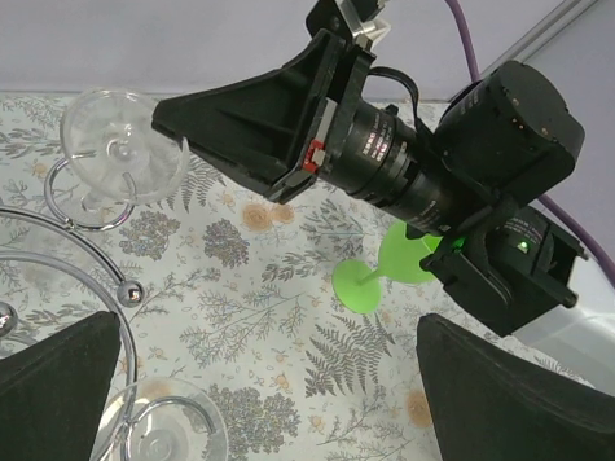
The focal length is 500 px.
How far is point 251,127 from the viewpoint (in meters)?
0.297

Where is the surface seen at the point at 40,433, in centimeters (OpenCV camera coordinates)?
(-5.3, 4.0, 9.5)

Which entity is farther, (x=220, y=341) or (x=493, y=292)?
(x=220, y=341)

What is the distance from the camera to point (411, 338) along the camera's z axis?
0.673m

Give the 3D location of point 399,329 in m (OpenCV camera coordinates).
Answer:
(0.121, 0.132, 0.670)

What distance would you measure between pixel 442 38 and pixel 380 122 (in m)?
0.554

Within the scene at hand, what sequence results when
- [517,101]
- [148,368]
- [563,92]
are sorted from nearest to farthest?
1. [517,101]
2. [148,368]
3. [563,92]

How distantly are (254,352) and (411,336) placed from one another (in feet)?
0.768

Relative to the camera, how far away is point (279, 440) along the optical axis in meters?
0.517

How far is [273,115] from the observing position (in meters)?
0.304

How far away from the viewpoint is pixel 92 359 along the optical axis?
123mm

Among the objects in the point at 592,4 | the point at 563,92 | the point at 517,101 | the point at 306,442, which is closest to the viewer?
the point at 517,101

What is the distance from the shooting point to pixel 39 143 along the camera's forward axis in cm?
52.8

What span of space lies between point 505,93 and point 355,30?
11.9 cm

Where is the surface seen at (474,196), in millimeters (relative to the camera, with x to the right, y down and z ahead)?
(106, -22, 329)

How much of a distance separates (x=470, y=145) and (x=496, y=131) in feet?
0.058

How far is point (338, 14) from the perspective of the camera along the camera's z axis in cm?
34.7

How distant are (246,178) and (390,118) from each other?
0.320 feet

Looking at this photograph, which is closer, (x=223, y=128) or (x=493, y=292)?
(x=223, y=128)

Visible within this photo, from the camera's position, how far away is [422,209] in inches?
13.00

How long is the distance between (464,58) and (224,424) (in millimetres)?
703

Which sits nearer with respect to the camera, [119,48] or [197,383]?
[197,383]

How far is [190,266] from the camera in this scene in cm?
55.6
